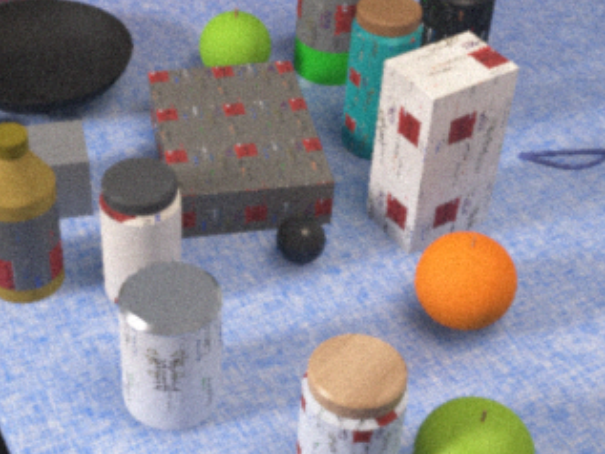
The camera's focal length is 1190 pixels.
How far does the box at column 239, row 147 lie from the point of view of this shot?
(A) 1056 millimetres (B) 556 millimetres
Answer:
(A)
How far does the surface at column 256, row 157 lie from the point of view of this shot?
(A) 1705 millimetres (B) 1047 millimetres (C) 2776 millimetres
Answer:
(B)
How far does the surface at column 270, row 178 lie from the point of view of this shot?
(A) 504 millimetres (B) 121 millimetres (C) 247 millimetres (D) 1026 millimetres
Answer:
(D)
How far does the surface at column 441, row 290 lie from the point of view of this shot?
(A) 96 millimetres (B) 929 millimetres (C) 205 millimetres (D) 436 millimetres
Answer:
(B)
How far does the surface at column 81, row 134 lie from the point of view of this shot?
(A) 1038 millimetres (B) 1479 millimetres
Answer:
(A)
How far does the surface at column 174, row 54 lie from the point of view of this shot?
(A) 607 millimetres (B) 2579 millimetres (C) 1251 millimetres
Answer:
(C)
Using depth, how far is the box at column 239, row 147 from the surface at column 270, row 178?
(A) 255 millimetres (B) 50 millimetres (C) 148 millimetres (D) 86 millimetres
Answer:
(B)
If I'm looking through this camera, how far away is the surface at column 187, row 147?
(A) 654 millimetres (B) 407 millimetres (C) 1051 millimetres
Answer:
(C)
